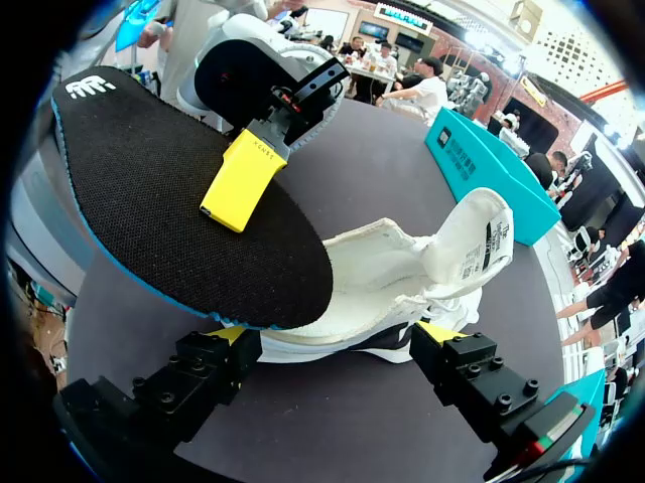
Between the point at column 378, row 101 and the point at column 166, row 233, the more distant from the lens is the point at column 378, row 101.
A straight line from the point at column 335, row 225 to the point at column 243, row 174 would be 8.4 inches long.
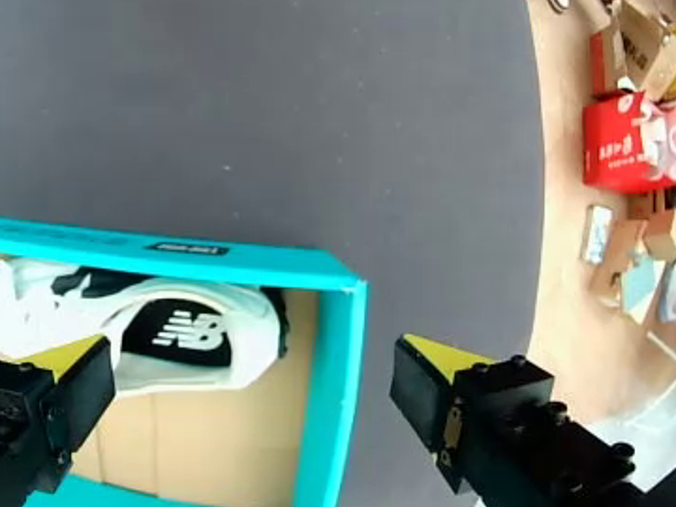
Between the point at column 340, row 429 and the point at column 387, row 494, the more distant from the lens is the point at column 387, row 494.
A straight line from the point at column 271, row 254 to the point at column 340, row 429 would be 5.2 inches long.
